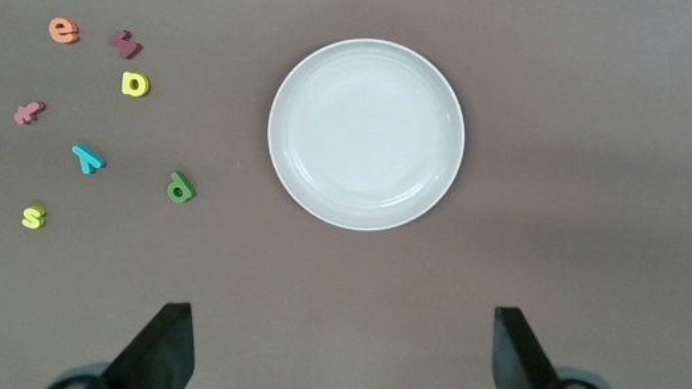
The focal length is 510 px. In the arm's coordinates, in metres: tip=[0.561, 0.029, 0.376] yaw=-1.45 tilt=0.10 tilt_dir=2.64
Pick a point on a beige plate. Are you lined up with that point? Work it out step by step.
Beige plate: at (365, 134)
Spot straight below the gripper: (388, 118)
Gap right in the image ≈ -0.023 m
Gap up in the image ≈ -0.016 m
Image right, in the arm's axes = (cos(yaw), sin(yaw)) = (cos(-1.45), sin(-1.45)) = (0.121, -0.993)
Image up, in the arm's axes = (-sin(yaw), cos(yaw)) = (0.993, 0.121)
Move = gap right × image right + gap up × image up = -0.023 × (0.121, -0.993) + (-0.016) × (0.993, 0.121) = (-0.019, 0.021) m
New position = tip + move = (0.561, 0.029) + (-0.019, 0.021) = (0.542, 0.050) m
Distance to move = √((-0.019)² + 0.021²) = 0.028 m
Lined up (within 0.02 m)? 0.028 ≥ 0.02, so no
